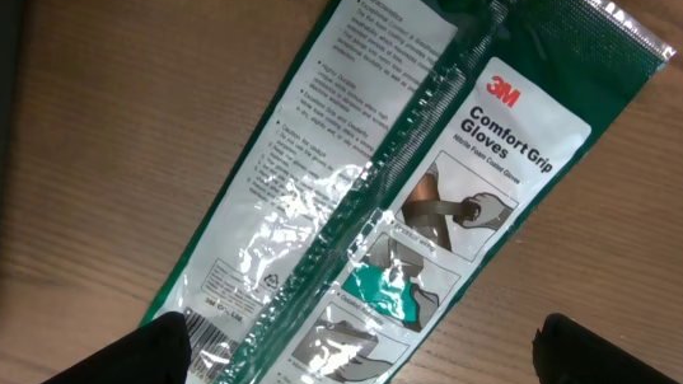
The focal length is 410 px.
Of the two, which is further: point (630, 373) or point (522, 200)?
point (522, 200)

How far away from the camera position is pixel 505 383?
23.8 centimetres

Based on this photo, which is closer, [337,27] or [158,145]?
[337,27]

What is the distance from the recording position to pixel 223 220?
0.690 ft

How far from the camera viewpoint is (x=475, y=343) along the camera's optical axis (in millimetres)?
232

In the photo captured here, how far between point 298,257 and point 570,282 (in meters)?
0.146

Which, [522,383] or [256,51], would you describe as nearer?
[256,51]

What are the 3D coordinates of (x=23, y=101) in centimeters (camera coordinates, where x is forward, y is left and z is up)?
(21.2, 15.9, 4.6)

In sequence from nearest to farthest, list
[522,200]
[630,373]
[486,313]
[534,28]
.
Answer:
[630,373]
[534,28]
[522,200]
[486,313]

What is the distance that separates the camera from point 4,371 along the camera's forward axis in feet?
0.872

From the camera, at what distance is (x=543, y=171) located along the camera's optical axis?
188 millimetres

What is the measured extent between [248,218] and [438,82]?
4.37 inches

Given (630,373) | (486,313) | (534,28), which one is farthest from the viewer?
(486,313)

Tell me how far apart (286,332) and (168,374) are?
0.134 m

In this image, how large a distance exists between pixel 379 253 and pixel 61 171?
17.2cm

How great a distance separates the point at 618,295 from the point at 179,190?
0.791ft

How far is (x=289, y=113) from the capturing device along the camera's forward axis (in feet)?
0.627

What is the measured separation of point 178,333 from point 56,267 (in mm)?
191

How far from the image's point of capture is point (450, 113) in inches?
7.13

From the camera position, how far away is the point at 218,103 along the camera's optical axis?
205 millimetres

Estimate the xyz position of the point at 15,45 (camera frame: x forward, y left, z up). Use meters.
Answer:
(0.201, 0.155, 0.070)

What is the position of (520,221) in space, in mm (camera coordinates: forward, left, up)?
(200, -89, -15)

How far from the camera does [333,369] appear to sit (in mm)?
222
